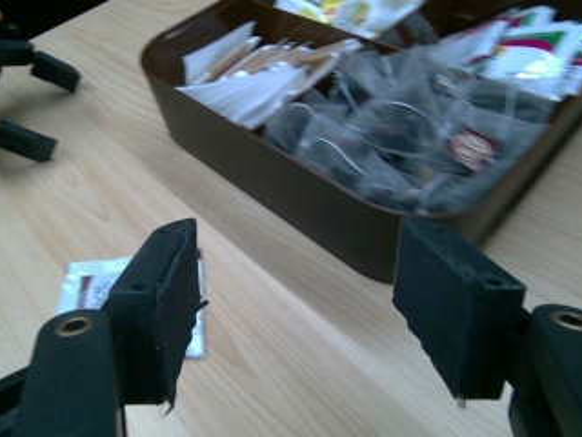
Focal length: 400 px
- Which is nearer to the camera, would you say: the brown box located at (308, 206) or the spot at (501, 330)? Tell me briefly.
- Closer: the spot at (501, 330)
- Kindly provide the distance between the spot at (501, 330) and the brown box located at (308, 206). Use cm. Tell me briefly.
- 14.8 cm
- The spot at (377, 304) closer than 40 cm to the lens?
- yes
- Estimate the distance between the camera and the spot at (50, 122). Use cm. Answer in a sentence.
- Its depth is about 34.0 cm.
- distance camera the spot at (497, 201)
Use cm. Answer in a sentence.
- That's 19.5 cm.
- Could you work out the distance between the spot at (497, 201) and the spot at (50, 122) in cm? Answer in a sentence.
- That's roughly 35.5 cm.
- Estimate the distance between the camera and the spot at (31, 345). Use cm. Tell me briefly.
- Estimated at 21.4 cm.
